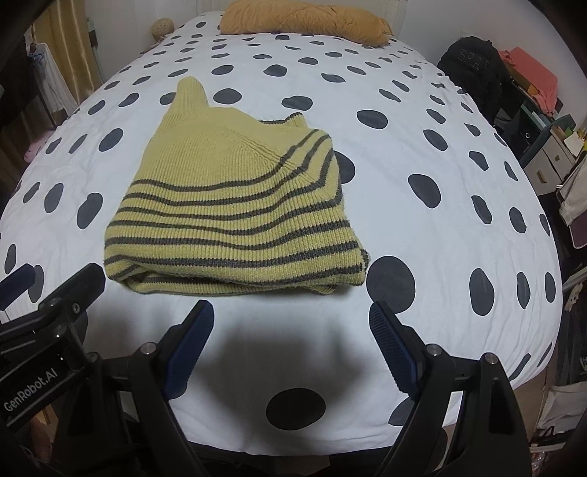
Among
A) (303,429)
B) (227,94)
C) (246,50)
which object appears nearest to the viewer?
(303,429)

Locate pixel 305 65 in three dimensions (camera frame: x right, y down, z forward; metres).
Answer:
(0.033, -0.439, 0.440)

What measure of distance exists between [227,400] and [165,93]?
546 millimetres

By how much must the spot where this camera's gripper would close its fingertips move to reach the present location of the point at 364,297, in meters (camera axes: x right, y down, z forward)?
(0.069, 0.018, 0.078)

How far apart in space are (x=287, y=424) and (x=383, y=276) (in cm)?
17.4

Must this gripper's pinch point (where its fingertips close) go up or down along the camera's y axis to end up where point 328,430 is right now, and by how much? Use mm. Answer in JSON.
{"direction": "down", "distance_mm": 142}

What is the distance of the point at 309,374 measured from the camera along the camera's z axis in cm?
17.5

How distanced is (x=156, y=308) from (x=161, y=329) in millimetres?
22

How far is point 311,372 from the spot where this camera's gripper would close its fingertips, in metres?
0.094

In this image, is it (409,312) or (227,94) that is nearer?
(409,312)

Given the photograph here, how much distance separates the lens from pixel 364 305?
0.204 metres

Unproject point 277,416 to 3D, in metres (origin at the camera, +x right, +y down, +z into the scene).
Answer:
(-0.014, 0.157, 0.157)

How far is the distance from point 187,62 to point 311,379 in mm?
768

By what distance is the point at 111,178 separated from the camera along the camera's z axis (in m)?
0.245

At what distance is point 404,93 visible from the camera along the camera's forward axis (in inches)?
16.97

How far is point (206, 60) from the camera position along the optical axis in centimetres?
45.1

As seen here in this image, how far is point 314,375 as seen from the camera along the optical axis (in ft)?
0.575

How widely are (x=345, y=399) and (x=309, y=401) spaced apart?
0.112 ft

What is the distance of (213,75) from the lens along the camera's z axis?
0.393m

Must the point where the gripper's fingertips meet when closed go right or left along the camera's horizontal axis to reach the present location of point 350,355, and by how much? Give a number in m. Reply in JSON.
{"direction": "right", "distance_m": 0.053}

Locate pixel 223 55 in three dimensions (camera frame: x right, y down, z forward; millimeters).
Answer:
(-203, -546, 471)

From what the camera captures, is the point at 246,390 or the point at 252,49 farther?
the point at 252,49

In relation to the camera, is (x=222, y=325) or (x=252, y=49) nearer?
(x=222, y=325)

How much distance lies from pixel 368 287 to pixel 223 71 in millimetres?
542

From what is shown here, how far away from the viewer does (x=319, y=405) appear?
0.536ft

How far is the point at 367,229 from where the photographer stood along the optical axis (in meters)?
0.237

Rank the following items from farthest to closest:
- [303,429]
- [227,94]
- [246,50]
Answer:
[246,50] > [227,94] > [303,429]
